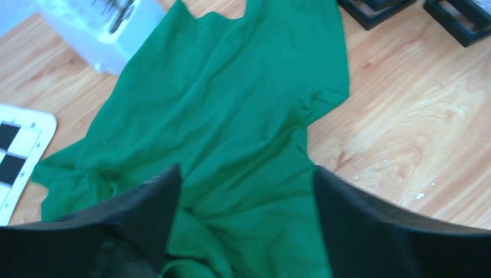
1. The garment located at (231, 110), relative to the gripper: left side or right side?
left
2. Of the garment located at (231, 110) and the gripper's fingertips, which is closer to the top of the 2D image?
the garment located at (231, 110)
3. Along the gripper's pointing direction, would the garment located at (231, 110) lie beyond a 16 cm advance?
no
